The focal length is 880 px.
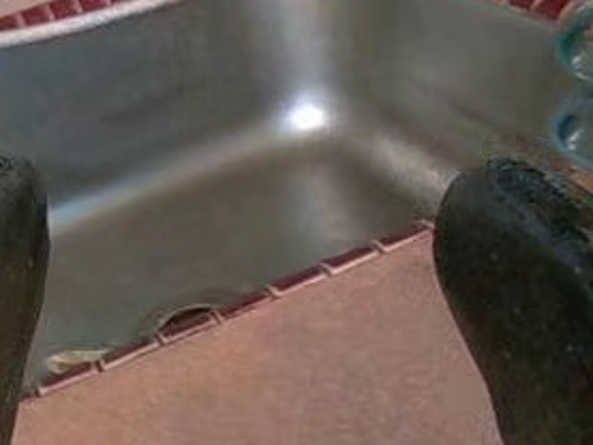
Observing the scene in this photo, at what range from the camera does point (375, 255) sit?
29.0 cm

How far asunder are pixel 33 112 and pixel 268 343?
35.2 cm

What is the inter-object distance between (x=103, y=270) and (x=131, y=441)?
1.143 feet

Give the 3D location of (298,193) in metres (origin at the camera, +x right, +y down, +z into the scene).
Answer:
(0.000, -0.021, 0.616)

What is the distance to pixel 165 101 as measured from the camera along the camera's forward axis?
1.962ft

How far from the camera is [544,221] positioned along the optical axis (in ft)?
0.291

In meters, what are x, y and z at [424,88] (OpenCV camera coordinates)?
(0.081, -0.087, 0.564)

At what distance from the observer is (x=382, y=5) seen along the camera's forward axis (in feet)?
1.859

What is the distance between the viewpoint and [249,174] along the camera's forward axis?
63.2cm

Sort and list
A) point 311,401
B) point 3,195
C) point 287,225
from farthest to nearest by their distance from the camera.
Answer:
point 287,225 > point 311,401 > point 3,195

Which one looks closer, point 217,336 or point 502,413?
point 502,413

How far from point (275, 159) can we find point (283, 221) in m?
0.063

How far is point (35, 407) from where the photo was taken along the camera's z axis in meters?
0.249

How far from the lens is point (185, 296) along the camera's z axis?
549mm

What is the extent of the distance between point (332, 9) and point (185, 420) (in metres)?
0.409

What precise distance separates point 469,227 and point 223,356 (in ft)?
0.549

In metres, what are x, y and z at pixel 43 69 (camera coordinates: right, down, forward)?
(-0.164, -0.099, 0.542)

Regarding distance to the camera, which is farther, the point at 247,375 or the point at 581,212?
the point at 247,375

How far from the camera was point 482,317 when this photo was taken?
0.324 feet

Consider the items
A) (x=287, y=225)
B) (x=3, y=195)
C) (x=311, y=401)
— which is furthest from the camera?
(x=287, y=225)

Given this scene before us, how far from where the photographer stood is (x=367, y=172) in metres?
0.617

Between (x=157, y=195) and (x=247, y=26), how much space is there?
136mm
